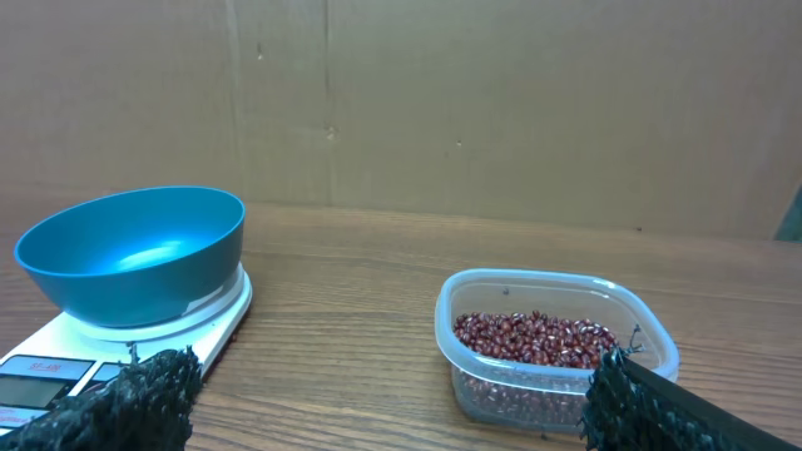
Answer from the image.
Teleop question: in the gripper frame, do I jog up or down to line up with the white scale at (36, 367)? down
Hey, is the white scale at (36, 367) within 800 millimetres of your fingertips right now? Yes
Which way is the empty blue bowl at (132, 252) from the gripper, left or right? left
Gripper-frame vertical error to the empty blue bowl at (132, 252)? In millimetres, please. 122 down
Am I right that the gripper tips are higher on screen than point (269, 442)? Yes
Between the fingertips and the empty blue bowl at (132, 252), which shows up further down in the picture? The fingertips
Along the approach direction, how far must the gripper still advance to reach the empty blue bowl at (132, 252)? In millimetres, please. 281
